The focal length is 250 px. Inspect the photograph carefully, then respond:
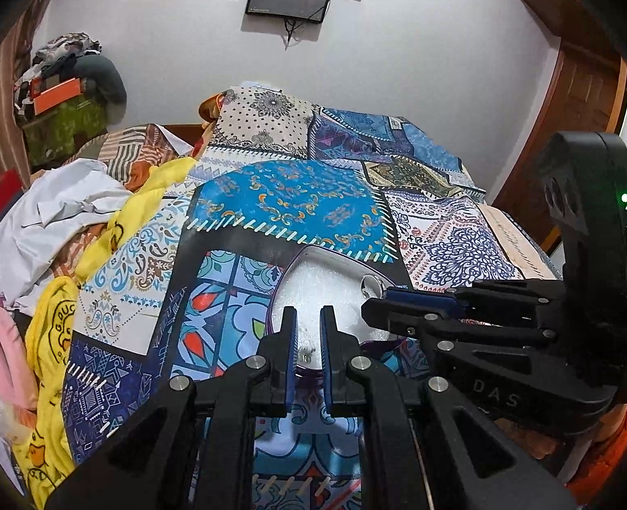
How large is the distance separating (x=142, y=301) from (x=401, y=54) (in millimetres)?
1617

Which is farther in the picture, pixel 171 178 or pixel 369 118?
pixel 369 118

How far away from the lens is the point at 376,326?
0.477ft

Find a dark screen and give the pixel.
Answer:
(288, 5)

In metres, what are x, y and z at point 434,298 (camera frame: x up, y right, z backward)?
(-0.026, 0.071, -0.134)

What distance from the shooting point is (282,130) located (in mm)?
496

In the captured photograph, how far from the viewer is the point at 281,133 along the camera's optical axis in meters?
0.493

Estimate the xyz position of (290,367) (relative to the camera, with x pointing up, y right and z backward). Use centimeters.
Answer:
(-3.9, -0.8, -7.9)

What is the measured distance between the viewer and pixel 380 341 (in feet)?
0.488

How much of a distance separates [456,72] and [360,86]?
69.1cm

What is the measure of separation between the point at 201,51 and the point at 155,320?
1.434 metres

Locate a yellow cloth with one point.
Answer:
[54,355]

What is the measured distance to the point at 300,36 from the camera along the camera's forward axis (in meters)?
0.943

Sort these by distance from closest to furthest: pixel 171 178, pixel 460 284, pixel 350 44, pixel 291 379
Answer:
pixel 291 379 < pixel 460 284 < pixel 171 178 < pixel 350 44

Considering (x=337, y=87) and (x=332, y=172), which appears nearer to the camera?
(x=332, y=172)

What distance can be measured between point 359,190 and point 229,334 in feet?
0.850

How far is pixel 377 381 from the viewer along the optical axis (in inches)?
2.74

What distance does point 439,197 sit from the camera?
37.3 centimetres

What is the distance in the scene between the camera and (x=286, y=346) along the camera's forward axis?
0.089m
